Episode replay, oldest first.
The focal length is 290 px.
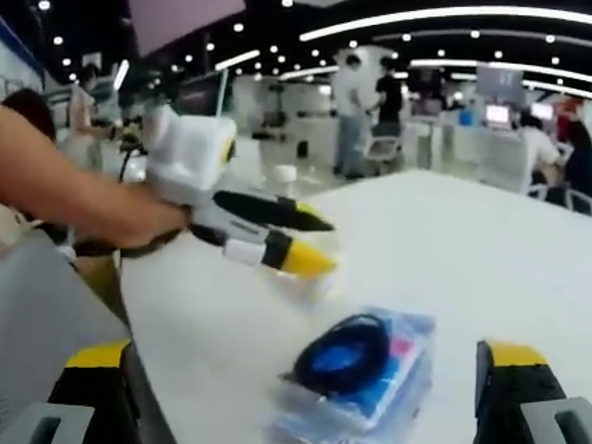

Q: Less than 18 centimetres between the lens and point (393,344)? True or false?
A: False.
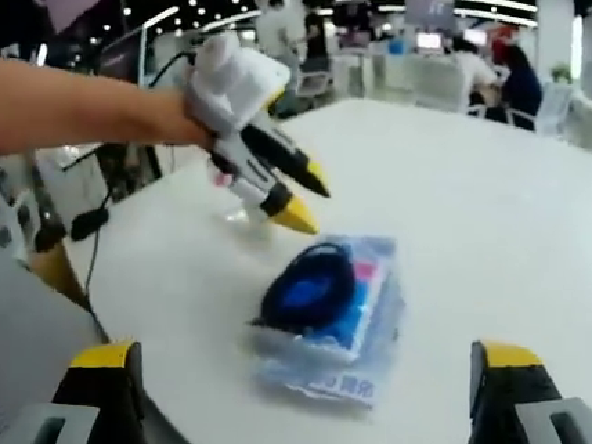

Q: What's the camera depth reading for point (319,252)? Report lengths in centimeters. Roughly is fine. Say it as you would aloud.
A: Thirty-six centimetres.
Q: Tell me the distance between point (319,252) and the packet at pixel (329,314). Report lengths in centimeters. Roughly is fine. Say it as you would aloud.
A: Twelve centimetres.
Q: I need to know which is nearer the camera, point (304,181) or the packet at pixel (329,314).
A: The packet at pixel (329,314).
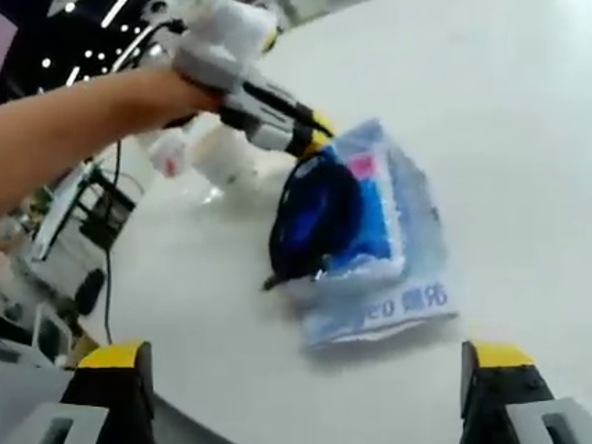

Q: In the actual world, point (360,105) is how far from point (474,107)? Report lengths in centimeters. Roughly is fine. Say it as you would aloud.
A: Fifteen centimetres.
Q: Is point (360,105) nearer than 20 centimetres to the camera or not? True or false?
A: False.
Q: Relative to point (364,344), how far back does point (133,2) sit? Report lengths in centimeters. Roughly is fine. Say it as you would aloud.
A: Three hundred thirty centimetres.
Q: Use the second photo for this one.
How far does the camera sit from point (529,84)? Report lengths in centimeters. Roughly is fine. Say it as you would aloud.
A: One hundred fifty-five centimetres.
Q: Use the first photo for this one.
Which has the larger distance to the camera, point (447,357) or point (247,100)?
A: Point (247,100).
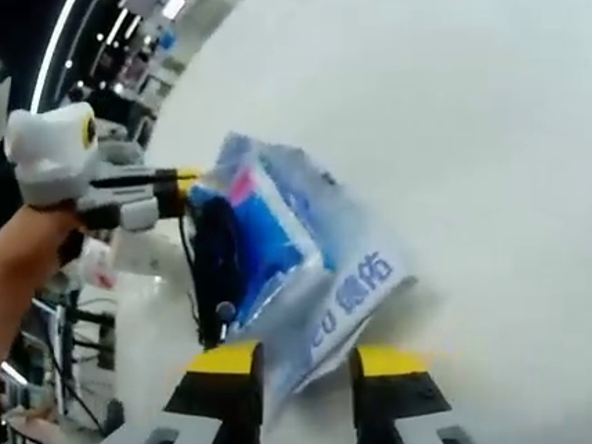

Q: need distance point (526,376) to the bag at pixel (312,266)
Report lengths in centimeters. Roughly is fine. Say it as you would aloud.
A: Eleven centimetres.
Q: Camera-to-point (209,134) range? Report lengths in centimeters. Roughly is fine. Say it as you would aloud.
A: Forty centimetres.
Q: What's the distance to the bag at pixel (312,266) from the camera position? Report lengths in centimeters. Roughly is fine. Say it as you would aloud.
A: Fourteen centimetres.
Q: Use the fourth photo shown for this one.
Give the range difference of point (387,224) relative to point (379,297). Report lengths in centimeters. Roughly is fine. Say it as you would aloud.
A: Three centimetres.
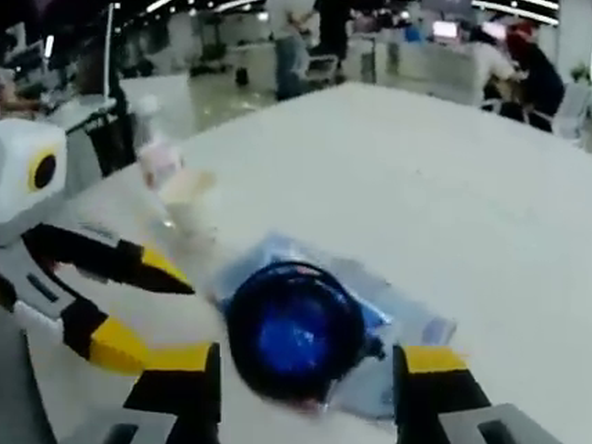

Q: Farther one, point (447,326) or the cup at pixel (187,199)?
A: The cup at pixel (187,199).
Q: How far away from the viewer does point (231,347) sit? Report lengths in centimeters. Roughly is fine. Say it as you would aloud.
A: Twenty-two centimetres.
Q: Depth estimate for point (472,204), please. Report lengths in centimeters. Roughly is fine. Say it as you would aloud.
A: Thirty-eight centimetres.
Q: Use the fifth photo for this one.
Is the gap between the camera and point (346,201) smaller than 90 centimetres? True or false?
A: True.
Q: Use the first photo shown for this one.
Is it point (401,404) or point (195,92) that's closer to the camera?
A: Point (401,404).
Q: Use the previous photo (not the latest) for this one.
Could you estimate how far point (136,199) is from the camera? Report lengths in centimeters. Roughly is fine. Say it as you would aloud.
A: Twenty centimetres.
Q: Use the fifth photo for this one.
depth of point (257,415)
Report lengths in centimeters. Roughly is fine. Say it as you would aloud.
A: Nineteen centimetres.
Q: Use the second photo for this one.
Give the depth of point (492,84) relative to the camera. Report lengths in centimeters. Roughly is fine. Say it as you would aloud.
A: One hundred seventy-four centimetres.
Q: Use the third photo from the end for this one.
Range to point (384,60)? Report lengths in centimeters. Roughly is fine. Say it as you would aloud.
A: Forty-two centimetres.
